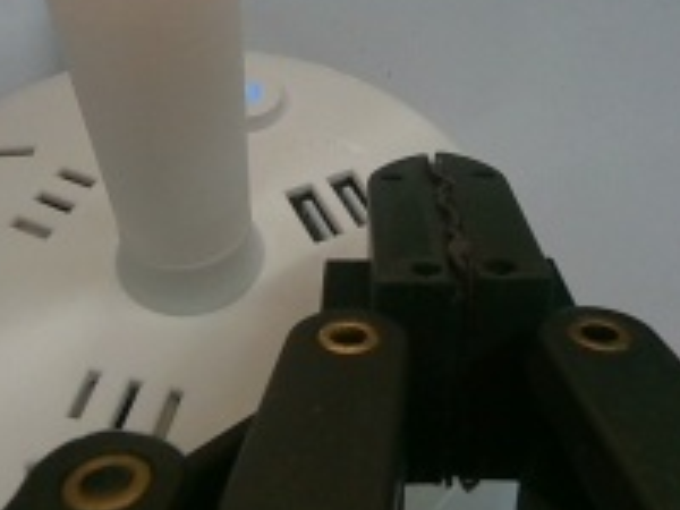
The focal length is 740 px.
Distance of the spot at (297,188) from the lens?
13.8 centimeters

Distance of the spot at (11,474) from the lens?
10.5 centimeters

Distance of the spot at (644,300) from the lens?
16.3 centimeters

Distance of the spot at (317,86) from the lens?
15.5 centimeters

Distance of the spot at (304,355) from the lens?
7.0 centimeters

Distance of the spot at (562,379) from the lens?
6.7 centimeters

